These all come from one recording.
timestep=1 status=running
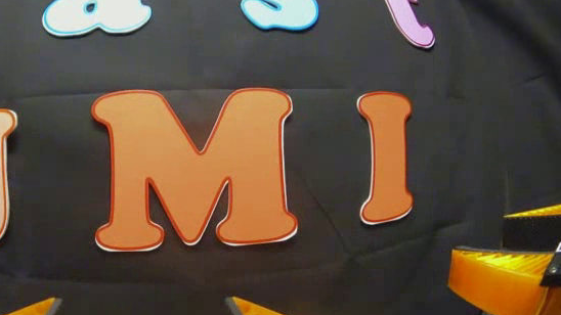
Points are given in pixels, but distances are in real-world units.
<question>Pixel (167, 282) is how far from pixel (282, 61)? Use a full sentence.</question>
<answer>The vector from pixel (282, 61) to pixel (167, 282) has a length of 55.8 cm.</answer>
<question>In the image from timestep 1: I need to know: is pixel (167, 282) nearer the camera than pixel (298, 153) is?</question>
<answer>yes</answer>
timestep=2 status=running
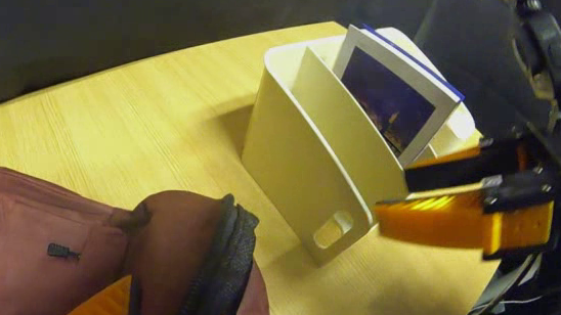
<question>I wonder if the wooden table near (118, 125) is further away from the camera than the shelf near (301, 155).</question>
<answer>yes</answer>
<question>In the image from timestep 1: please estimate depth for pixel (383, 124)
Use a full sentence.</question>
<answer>Pixel (383, 124) appears at a camera distance of 74.0 cm.</answer>
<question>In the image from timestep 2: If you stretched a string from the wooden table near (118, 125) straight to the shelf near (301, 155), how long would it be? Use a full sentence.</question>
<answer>The distance of the wooden table near (118, 125) from the shelf near (301, 155) is about 28.3 cm.</answer>
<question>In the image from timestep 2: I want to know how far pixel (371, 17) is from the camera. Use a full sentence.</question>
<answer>Pixel (371, 17) sits 97.9 cm from the camera.</answer>
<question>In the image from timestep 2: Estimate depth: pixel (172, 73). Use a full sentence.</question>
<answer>In camera coordinates, pixel (172, 73) has a depth of 56.0 cm.</answer>
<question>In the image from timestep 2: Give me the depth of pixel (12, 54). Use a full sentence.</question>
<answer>The distance between the lens and pixel (12, 54) is 32.3 cm.</answer>
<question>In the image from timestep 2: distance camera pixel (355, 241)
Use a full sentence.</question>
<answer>Seen from the camera, pixel (355, 241) lies at a depth of 35.7 cm.</answer>
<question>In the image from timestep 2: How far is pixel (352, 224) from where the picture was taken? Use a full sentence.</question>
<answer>Seen from the camera, pixel (352, 224) lies at a depth of 35.0 cm.</answer>
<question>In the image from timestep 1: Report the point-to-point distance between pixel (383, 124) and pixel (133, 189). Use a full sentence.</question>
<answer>Measured in 3D, the distance from pixel (383, 124) to pixel (133, 189) is 56.4 cm.</answer>
